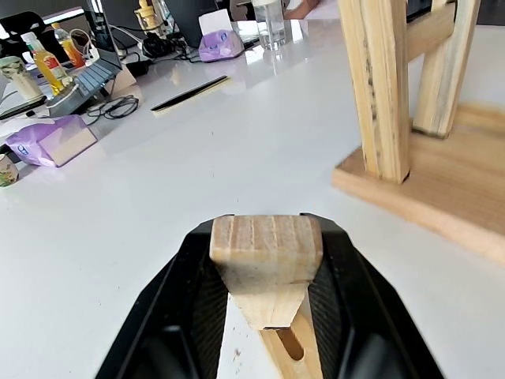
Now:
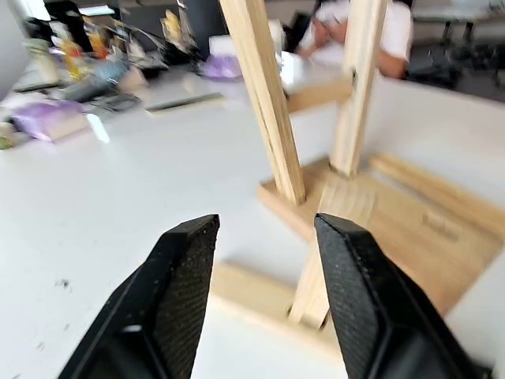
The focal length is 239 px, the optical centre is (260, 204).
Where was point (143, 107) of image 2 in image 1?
[147, 108]
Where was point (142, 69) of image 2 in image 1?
[129, 68]
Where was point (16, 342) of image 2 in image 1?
out of view
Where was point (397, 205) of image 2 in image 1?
out of view
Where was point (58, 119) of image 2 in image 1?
[60, 138]
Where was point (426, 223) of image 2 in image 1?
out of view
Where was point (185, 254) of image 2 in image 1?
on the gripper
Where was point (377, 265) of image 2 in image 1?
on the gripper
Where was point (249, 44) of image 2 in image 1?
out of view
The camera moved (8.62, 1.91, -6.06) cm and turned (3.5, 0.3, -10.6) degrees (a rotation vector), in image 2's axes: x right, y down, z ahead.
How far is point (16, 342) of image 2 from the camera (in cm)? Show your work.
In image 1: out of view, so can't triangulate
Estimated depth ≈ 19.8 cm
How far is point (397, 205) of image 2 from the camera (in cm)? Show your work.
In image 1: out of view, so can't triangulate
Estimated depth ≈ 27.7 cm
